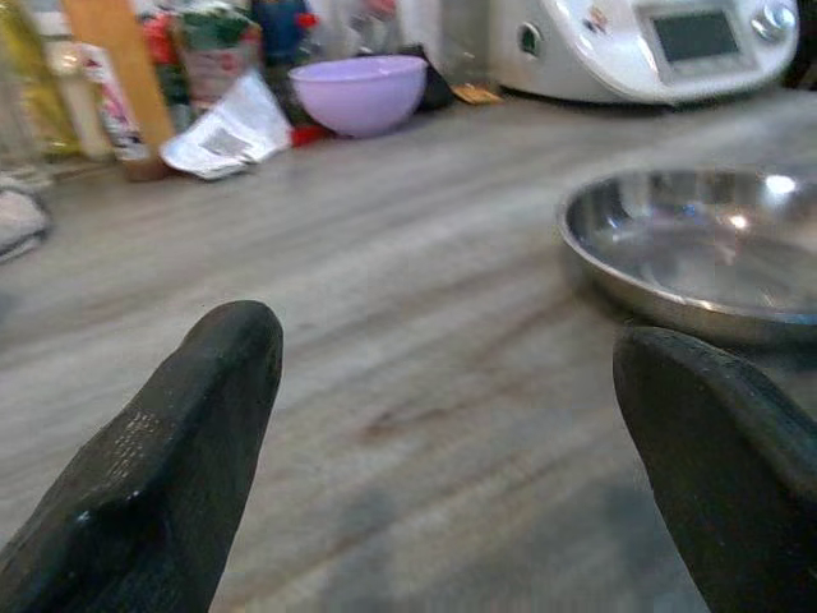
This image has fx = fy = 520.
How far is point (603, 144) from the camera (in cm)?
45.2
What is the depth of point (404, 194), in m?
0.387
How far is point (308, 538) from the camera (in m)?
0.154
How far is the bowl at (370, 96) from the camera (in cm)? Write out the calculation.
Actual size ~ 12.6 cm
Edges: (301, 103), (423, 92)
Apparent size = sqrt((423 - 301)**2 + (103 - 92)**2) = 122 px
Distance = focal length * actual size / apparent size = 520 * 12.6 / 122 = 53.7 cm
